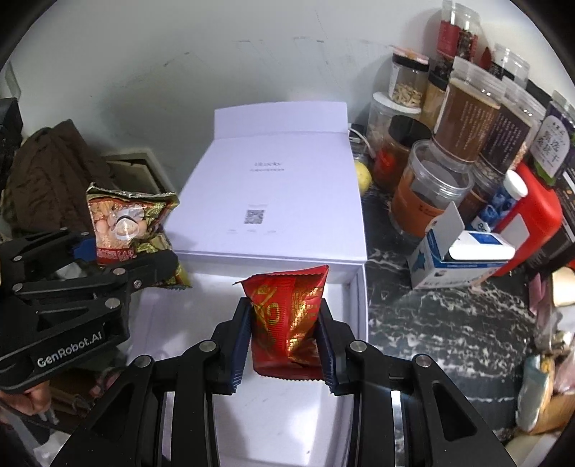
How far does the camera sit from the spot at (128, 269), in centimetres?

About 9.6 cm from the camera.

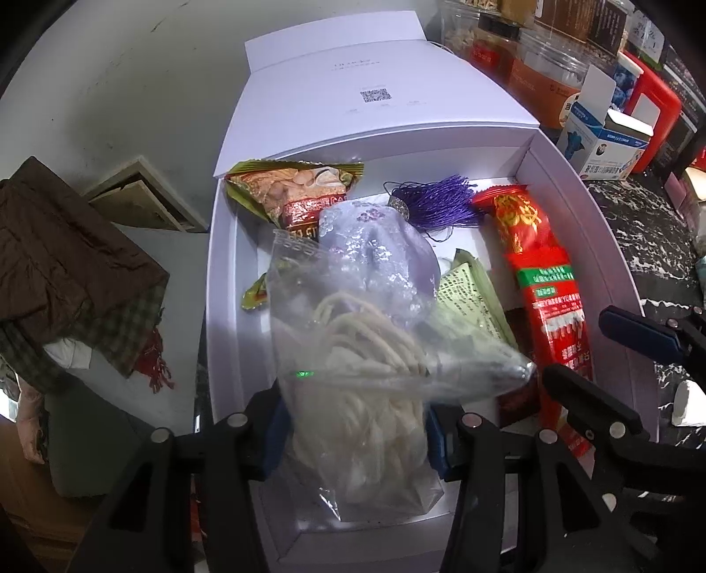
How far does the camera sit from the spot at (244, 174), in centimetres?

About 12.8 cm from the camera.

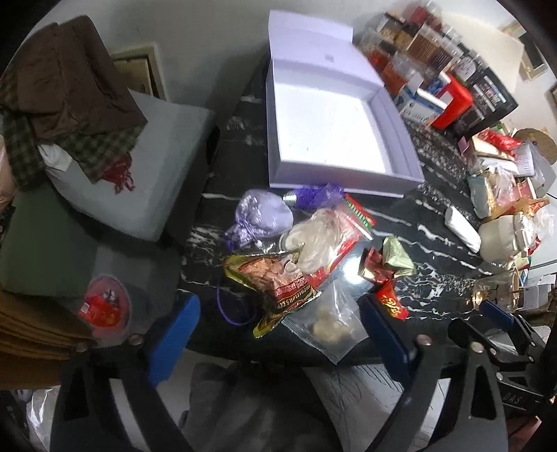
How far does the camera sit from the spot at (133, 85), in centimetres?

About 56.4 cm from the camera.

